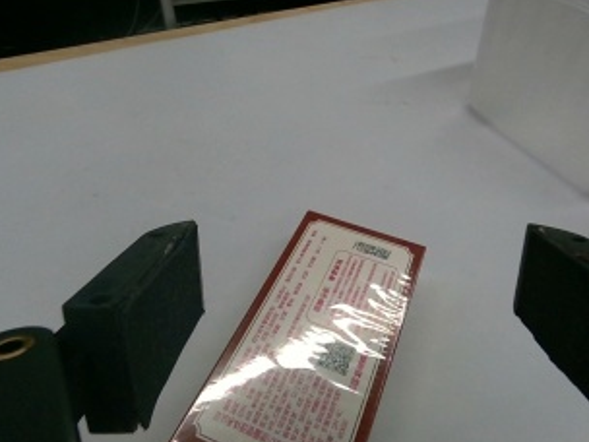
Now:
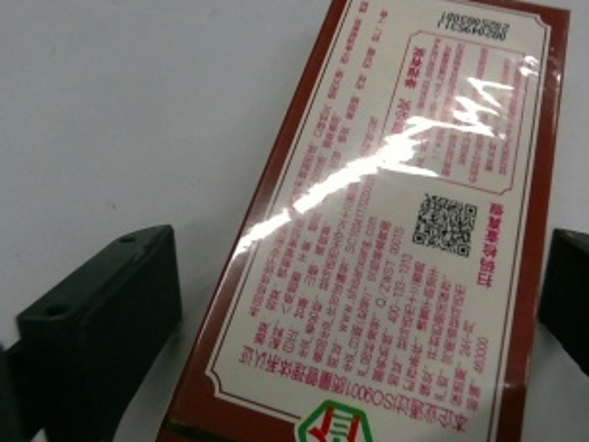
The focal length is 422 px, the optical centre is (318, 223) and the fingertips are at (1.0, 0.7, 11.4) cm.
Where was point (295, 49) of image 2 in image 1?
[276, 247]
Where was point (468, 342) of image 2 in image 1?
[337, 422]
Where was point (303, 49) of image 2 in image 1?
[278, 251]
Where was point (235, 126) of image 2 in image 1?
[232, 288]
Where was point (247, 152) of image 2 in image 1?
[237, 304]
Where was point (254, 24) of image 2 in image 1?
[255, 229]
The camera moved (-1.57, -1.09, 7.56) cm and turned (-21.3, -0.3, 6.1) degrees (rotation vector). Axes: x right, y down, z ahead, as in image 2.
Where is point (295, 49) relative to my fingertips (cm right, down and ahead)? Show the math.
In image 1: (276, 247)
Lens distortion: small
Without the rotation = (276, 247) rotated by (21.3, 0.3, -6.1) degrees = (271, 90)
Disparity in y = 90 - 49 = 41 px
Pixels from centre = 90 - 223 = -133 px
Depth = (focal length · move down - pixels from centre · move ahead) / disparity = (422 · (-1.09) - (-133) · 7.56) / 41 = (-459.98 - (-1005.48)) / 41 = 545.5 / 41 = 13.3 cm
Right of the camera = (x - centre x) · depth / focal length = (295 - 318) · 13.3 / 422 = -0.7 cm
Down from the camera = (y - centre y) · depth / focal length = (49 - 223) · 13.3 / 422 = -5.5 cm
From the fingertips = (right, down, depth) - fingertips = (-0.7, -5.5, 13.3) - (1.0, 0.7, 11.4) = (-1.7, -6.2, 1.9) cm
Between the fingers? no
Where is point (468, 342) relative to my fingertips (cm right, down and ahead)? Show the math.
In image 1: (337, 422)
Lens distortion: small
Without the rotation = (337, 422) rotated by (21.3, 0.3, -6.1) degrees = (349, 250)
Disparity in x = 349 - 468 = -119 px
Pixels from centre = 349 - 318 = 31 px
Depth = (focal length · move right - pixels from centre · move ahead) / disparity = (422 · (-1.57) - 31 · 7.56) / (-119) = (-662.54 - 234.36) / (-119) = -896.9 / (-119) = 7.5 cm
Right of the camera = (x - centre x) · depth / focal length = (468 - 318) · 7.5 / 422 = 2.7 cm
Down from the camera = (y - centre y) · depth / focal length = (342 - 223) · 7.5 / 422 = 2.1 cm
From the fingertips = (right, down, depth) - fingertips = (2.7, 2.1, 7.5) - (1.0, 0.7, 11.4) = (1.7, 1.4, -3.9) cm
Between the fingers? maybe
